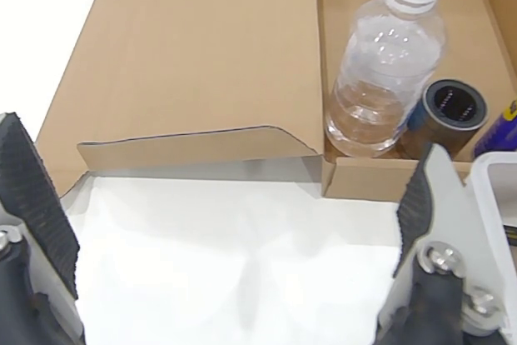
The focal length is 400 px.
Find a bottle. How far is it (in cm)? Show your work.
Pixel: (394, 52)
Endpoints: (348, 42), (435, 69)
Size in the image = sqrt((435 - 348)^2 + (69 - 42)^2) = 91 px
Actual size ≈ 6.0 cm
Depth = focal length * actual size / size in the image = 400 * 6.0 / 91 = 26.4 cm
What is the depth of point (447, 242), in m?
0.091
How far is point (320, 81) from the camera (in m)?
0.330
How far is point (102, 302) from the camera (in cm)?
31.1
